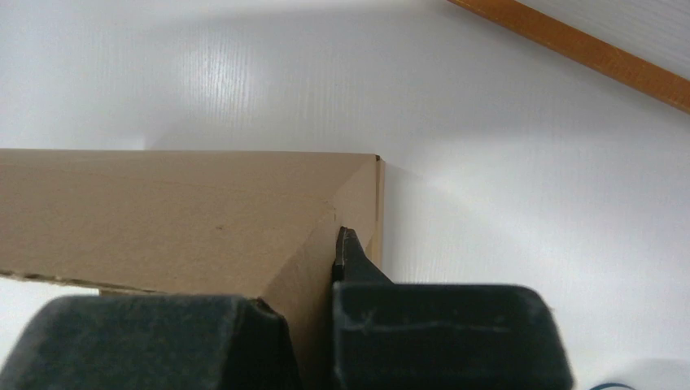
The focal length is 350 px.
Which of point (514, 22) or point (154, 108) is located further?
point (154, 108)

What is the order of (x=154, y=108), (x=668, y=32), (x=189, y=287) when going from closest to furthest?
(x=189, y=287), (x=668, y=32), (x=154, y=108)

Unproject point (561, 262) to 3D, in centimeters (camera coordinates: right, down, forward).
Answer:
(19.4, 6.4, 32.5)

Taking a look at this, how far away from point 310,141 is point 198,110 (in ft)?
0.401

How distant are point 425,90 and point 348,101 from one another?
0.073m

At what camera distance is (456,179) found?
0.332 m

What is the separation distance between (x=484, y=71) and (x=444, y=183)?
0.107 meters

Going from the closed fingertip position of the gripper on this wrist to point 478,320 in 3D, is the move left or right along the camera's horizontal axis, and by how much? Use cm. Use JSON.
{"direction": "right", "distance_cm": 1.7}

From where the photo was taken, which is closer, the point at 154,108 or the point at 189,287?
the point at 189,287

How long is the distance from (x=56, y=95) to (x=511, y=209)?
492 mm

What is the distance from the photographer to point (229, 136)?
0.359 metres

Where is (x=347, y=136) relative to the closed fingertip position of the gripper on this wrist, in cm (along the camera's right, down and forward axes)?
(0.2, -7.4, 19.3)

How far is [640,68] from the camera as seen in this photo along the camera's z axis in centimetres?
29.0

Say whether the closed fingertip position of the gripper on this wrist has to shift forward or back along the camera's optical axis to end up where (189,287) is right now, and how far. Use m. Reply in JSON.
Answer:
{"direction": "back", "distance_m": 0.076}

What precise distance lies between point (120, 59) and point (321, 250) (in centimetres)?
39.0

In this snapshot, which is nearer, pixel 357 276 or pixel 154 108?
pixel 357 276

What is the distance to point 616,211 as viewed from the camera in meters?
0.314

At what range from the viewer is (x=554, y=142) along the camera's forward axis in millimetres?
317

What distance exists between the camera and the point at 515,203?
32.6 centimetres

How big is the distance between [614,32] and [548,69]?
5.9cm

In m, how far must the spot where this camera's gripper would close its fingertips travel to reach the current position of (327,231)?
0.035

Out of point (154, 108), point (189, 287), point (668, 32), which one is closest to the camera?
point (189, 287)

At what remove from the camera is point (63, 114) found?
384mm

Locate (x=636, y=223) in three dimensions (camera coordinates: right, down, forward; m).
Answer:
(0.256, 0.027, 0.313)

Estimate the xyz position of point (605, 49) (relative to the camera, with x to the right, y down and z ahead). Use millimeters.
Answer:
(213, -120, 292)

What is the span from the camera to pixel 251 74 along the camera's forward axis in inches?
13.83

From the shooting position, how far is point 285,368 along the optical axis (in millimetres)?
55
